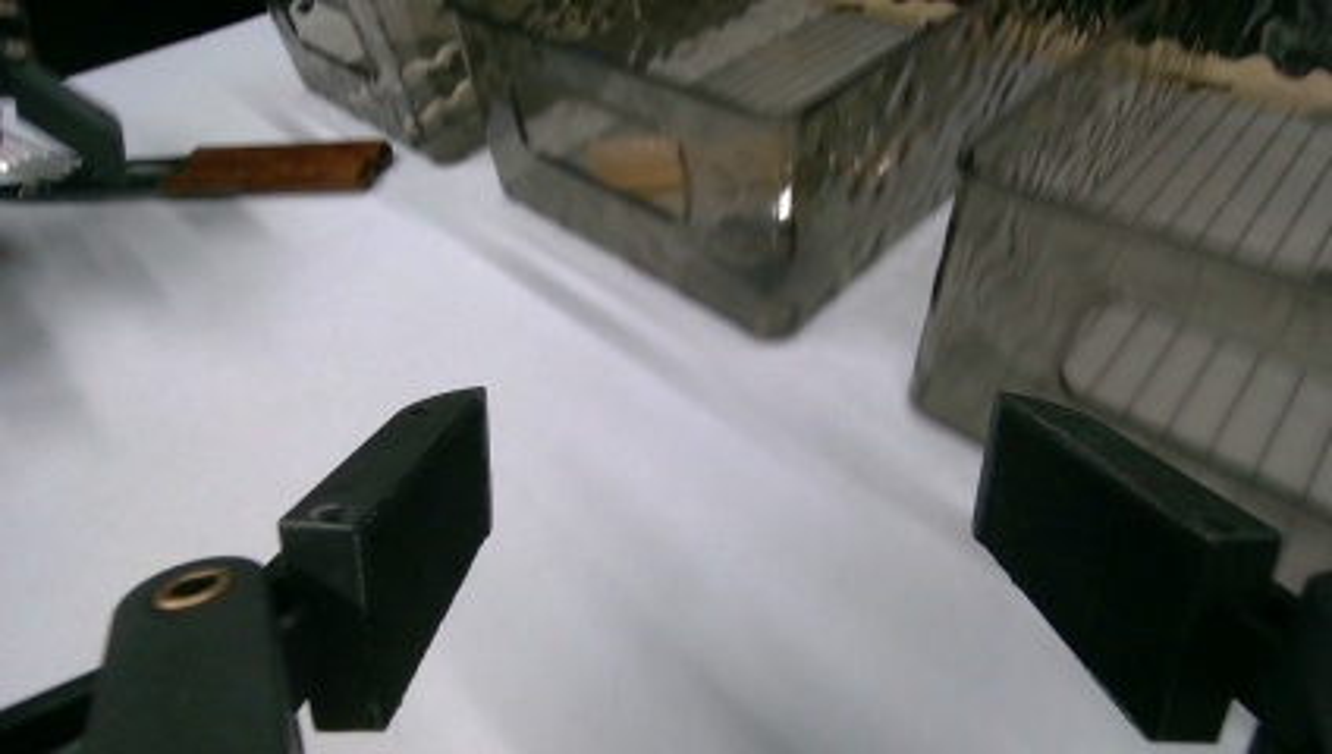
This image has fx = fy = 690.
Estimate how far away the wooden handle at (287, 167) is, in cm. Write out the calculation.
Physical size ≈ 10.5 cm
Edges: (164, 174), (390, 163)
Size in the image = √((390 − 164)² + (174 − 163)²) = 226 px
Depth = focal length × physical size / size in the image = 690 × 10.5 / 226 = 32.1 cm
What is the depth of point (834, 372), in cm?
20.7
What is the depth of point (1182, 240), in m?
0.120
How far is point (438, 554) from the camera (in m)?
0.080
